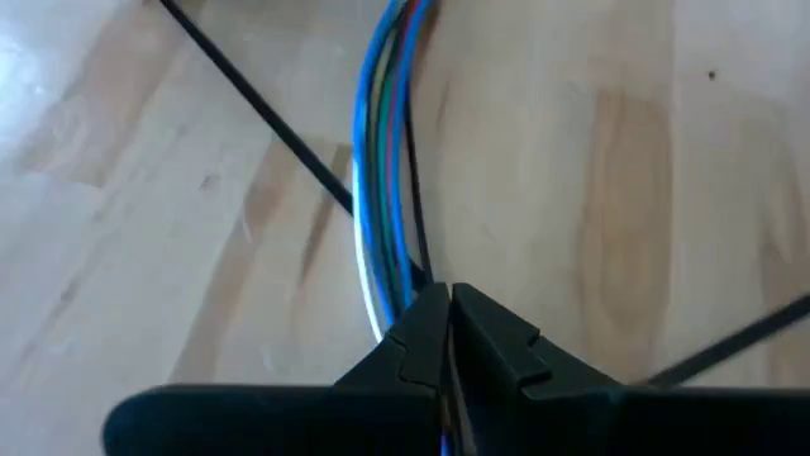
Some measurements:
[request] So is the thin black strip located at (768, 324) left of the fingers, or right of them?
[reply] Right, that's it.
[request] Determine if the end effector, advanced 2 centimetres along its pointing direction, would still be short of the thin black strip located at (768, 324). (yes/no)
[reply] No
